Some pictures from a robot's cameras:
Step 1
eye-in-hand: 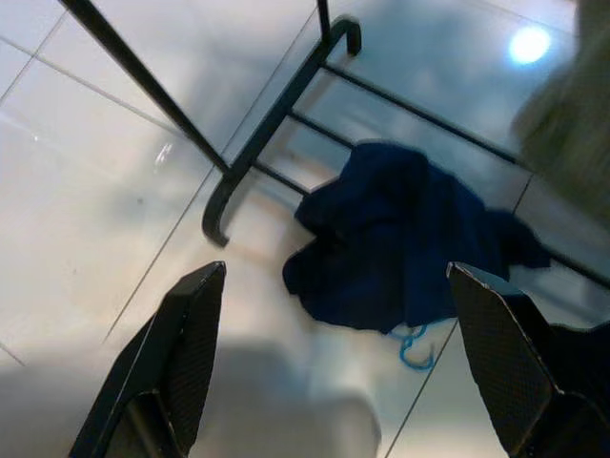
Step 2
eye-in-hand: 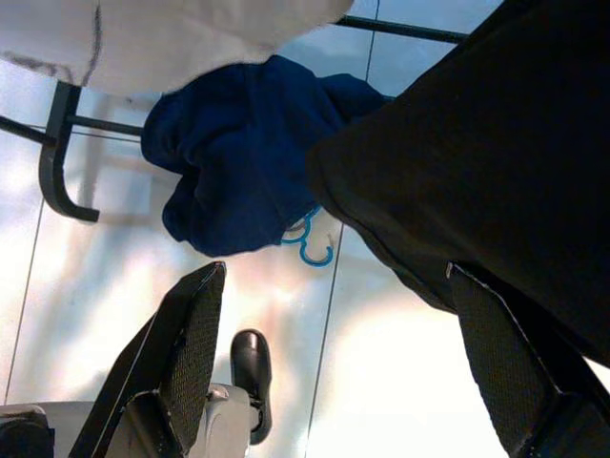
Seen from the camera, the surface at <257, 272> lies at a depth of 27.0 inches.
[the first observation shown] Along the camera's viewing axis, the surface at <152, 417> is 2.8 inches out.
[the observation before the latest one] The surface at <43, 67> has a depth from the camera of 33.9 inches.
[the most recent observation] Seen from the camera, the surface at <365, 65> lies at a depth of 26.9 inches.
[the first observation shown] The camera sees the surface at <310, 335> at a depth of 24.2 inches.
